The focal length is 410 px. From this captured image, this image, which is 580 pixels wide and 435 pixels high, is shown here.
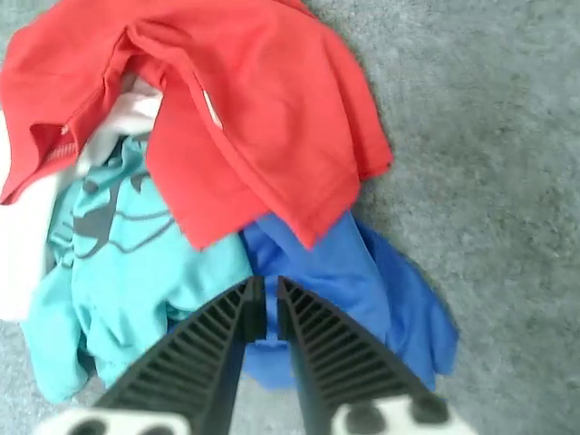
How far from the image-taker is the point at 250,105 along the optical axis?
227 mm

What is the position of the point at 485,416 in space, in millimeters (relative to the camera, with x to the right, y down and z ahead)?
(125, 126, 261)

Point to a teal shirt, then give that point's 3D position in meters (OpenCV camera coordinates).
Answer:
(128,282), at (-0.092, 0.037, 0.236)

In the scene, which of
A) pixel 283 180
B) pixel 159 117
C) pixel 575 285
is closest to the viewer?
pixel 283 180

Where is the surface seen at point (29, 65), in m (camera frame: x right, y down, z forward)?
(-0.147, -0.087, 0.233)

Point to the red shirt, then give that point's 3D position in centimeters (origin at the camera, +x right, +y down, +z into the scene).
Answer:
[246, 119], at (-2.3, -5.4, 22.2)

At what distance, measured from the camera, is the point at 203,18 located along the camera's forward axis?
23.7cm

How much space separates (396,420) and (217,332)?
0.158 ft

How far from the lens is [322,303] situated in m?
0.114

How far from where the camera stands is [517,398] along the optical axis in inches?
10.18

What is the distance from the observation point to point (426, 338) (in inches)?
9.85

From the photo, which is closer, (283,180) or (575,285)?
(283,180)

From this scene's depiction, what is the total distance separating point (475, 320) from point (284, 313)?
7.64 inches

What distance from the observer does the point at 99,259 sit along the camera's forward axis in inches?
10.05

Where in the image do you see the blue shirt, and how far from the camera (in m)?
(362, 290), 0.227 m

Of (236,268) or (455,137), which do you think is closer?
(236,268)

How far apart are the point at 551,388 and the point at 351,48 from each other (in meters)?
0.258

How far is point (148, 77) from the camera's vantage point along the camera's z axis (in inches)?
10.13

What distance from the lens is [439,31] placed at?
281 millimetres

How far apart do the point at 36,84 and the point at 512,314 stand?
31.9 centimetres
